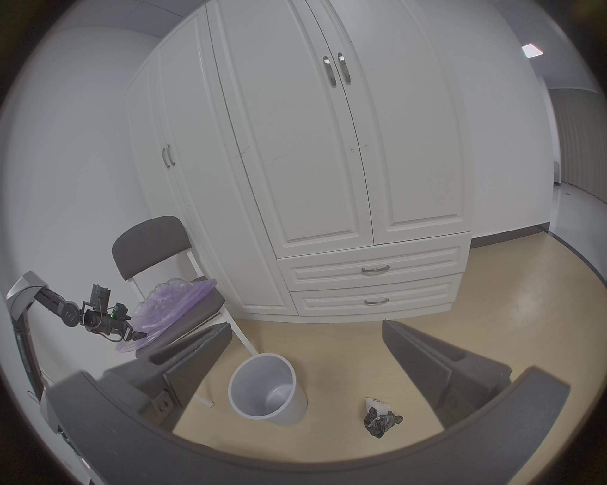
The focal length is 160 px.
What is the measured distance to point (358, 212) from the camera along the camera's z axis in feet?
1.765

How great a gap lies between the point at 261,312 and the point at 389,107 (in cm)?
110.3

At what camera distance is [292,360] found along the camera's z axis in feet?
2.232

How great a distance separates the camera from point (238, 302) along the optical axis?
921 mm

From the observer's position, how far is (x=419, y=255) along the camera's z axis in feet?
1.766

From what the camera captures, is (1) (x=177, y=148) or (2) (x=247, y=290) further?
(2) (x=247, y=290)

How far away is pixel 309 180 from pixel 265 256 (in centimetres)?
37.7

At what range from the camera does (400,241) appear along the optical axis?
54.0 centimetres

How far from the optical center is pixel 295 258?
0.671 meters

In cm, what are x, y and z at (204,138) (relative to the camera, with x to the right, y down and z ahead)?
(-40.2, -42.0, 52.8)

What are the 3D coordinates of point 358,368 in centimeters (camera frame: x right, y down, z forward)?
(22.9, 52.8, 56.4)

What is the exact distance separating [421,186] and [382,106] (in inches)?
10.97

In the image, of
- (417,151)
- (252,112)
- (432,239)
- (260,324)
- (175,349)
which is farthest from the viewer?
(260,324)

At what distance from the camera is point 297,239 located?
63.6 cm

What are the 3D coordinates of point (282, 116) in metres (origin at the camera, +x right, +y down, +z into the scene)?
(-0.070, -0.410, 0.448)

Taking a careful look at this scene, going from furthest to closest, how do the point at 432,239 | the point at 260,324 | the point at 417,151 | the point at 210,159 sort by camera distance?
the point at 260,324
the point at 210,159
the point at 432,239
the point at 417,151

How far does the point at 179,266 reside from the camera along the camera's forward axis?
3.056 ft

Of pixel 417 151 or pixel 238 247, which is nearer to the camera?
pixel 417 151

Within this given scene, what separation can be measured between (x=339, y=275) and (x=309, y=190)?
35.7 cm

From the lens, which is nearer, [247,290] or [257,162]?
[257,162]

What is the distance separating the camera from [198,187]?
0.633m

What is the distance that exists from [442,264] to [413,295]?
7.38 inches

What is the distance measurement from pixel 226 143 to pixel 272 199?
28.5 cm
